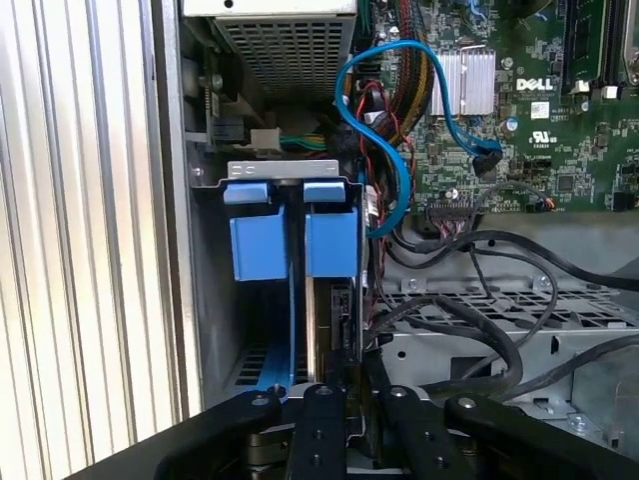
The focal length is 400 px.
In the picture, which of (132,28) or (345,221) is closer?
(345,221)

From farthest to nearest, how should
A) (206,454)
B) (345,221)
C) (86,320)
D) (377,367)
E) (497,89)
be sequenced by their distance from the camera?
(86,320), (497,89), (345,221), (377,367), (206,454)

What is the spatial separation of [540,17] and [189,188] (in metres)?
0.28

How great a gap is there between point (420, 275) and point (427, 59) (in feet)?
0.53

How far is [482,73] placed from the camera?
0.905 ft

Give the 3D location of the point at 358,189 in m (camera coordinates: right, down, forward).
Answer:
(0.016, -0.022, 0.159)

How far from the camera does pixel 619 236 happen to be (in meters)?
0.31

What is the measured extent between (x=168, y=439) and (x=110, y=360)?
0.921 feet

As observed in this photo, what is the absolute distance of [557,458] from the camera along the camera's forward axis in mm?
75

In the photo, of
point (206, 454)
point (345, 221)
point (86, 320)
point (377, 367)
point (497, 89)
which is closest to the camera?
point (206, 454)

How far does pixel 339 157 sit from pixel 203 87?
0.10 m

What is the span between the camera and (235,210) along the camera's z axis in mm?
164

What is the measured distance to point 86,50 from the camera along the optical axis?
0.954 feet

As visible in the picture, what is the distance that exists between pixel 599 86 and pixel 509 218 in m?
0.11

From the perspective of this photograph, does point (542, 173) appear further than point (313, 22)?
Yes

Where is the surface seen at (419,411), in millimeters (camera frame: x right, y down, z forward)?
(24, 40, 94)

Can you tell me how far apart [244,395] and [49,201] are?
11.25 inches

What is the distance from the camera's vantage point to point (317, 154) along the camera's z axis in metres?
0.24

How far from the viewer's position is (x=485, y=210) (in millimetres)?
297

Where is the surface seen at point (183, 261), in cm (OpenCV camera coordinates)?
(-5.2, 0.6, 15.1)

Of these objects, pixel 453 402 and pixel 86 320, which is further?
pixel 86 320

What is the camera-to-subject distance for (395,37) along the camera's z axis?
0.27 meters

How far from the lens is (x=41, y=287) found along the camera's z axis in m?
0.31
